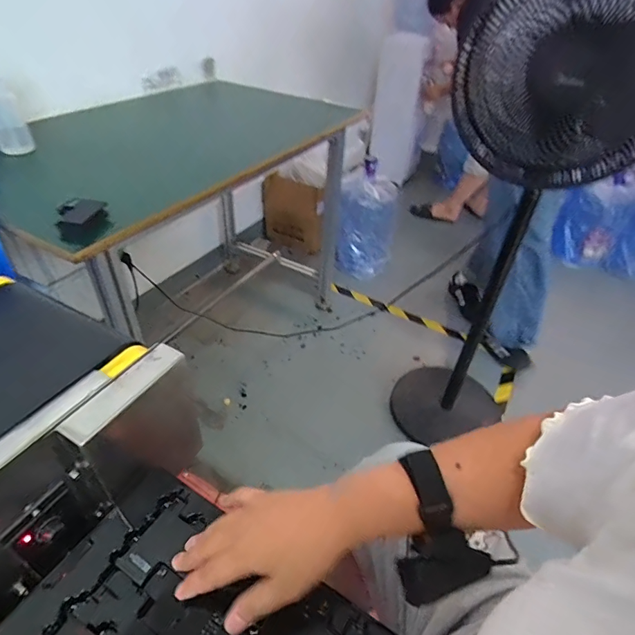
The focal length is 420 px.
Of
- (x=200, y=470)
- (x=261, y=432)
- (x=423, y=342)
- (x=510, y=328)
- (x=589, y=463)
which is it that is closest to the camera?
(x=589, y=463)

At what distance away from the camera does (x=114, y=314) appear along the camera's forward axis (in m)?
0.77

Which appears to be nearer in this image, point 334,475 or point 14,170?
point 14,170

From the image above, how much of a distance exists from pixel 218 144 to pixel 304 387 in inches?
38.63

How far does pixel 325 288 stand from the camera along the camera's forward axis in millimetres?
1770

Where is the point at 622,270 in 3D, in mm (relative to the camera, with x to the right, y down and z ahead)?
(1501, -229, 2069)

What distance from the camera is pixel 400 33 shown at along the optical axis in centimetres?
208.8

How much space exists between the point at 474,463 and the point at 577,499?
0.355 ft

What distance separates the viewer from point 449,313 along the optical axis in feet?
5.76

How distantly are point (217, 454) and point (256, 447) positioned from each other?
0.11m

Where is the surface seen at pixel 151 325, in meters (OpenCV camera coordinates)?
(-0.631, 0.030, 1.597)

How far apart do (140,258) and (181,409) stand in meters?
0.73

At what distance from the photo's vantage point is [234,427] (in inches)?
51.45

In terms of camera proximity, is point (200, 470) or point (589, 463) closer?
point (589, 463)

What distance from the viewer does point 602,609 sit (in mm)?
169

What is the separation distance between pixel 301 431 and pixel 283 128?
1.06m

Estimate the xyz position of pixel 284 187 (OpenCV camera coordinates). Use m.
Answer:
(-0.153, -0.605, 1.964)

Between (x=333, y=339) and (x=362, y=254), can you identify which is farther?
(x=362, y=254)

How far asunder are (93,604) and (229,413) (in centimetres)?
98.7

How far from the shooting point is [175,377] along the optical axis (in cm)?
138.3

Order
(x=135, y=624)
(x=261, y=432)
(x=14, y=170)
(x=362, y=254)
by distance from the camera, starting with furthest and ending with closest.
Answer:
(x=362, y=254)
(x=261, y=432)
(x=14, y=170)
(x=135, y=624)

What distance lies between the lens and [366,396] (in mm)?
1486

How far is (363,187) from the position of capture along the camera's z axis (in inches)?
65.92
